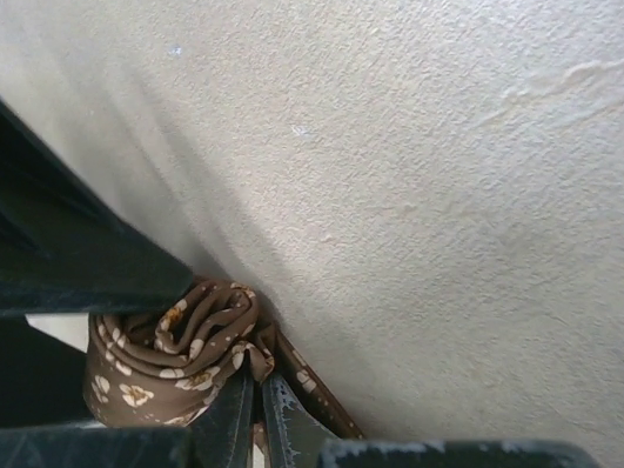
**What's the camera-distance offset of the point at <229, 367> beyond the point at <414, 42>? (in millimeters) Digits only.**
28

**How far is the point at <154, 293> located from the point at <299, 62>? (in millimeters) Digits only.**
67

**If I'm looking through this camera, how far away is the point at <299, 62>? (in millimeters) Digits only.**
122

**Tell me the distance between the camera and the point at <337, 181>. (in millimeters) Digits only.**
123

**Looking at this photo, is the point at <133, 254> farther from the camera than the point at <576, 229>? Answer yes or no.**
yes

**What's the 3D distance the point at <337, 181> to the point at <576, 229>? (in millimeters) Digits only.**
52

**I want to know how far the point at <154, 293> is from the camera. (in millimeters) Digits only.**
128

